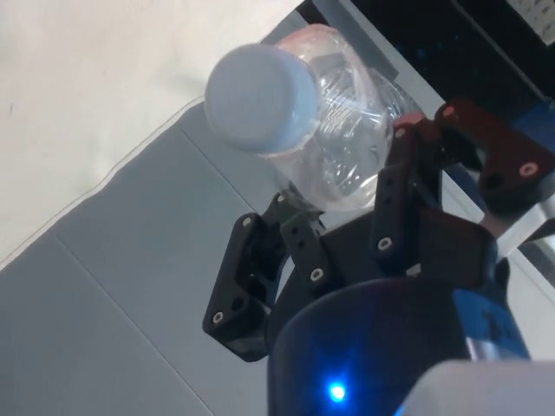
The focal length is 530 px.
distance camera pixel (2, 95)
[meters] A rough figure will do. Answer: 0.38m
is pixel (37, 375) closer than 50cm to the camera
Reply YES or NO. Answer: NO
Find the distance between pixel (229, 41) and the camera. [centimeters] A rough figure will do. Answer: 61cm
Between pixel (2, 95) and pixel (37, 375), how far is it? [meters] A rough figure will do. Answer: 0.94m
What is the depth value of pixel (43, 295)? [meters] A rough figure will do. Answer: 1.18m
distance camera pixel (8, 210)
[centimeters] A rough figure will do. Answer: 54cm
